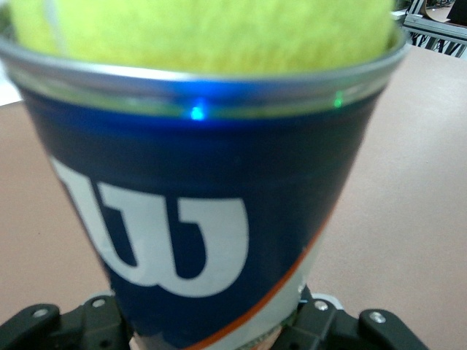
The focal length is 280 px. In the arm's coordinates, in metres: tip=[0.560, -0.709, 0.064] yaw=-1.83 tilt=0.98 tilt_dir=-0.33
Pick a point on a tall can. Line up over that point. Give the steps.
Tall can: at (203, 181)
Going straight down, the gripper lands at: (213, 331)
Gap right in the picture ≈ -0.008 m
Gap up in the picture ≈ -0.041 m (measured parallel to the ground, though from here the point appears above the landing spot)
Picture right, in the arm's axes = (cos(yaw), sin(yaw)) = (cos(-1.83), sin(-1.83)) = (-0.256, -0.967)
Picture up, in the arm's axes = (-sin(yaw), cos(yaw)) = (0.967, -0.256)
Move = gap right × picture right + gap up × picture up = -0.008 × (-0.256, -0.967) + (-0.041) × (0.967, -0.256) = (-0.038, 0.018) m
New position = tip + move = (0.560, -0.709) + (-0.038, 0.018) = (0.522, -0.691) m
Distance to move = √((-0.038)² + 0.018²) = 0.042 m
Lined up before moving (within 0.02 m)? 0.042 ≥ 0.02, so no
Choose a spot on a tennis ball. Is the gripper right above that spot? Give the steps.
Tennis ball: at (222, 36)
Going straight down, the gripper lands at: (213, 331)
Gap right in the picture ≈ -0.005 m (measured parallel to the ground, though from here the point appears right of the landing spot)
Gap up in the picture ≈ -0.028 m (measured parallel to the ground, though from here the point appears above the landing spot)
Picture right, in the arm's axes = (cos(yaw), sin(yaw)) = (cos(-1.83), sin(-1.83)) = (-0.256, -0.967)
Picture up, in the arm's axes = (-sin(yaw), cos(yaw)) = (0.967, -0.256)
Move = gap right × picture right + gap up × picture up = -0.005 × (-0.256, -0.967) + (-0.028) × (0.967, -0.256) = (-0.026, 0.012) m
New position = tip + move = (0.560, -0.709) + (-0.026, 0.012) = (0.534, -0.697) m
Distance to move = √((-0.026)² + 0.012²) = 0.029 m
Lined up (within 0.02 m)? 0.029 ≥ 0.02, so no
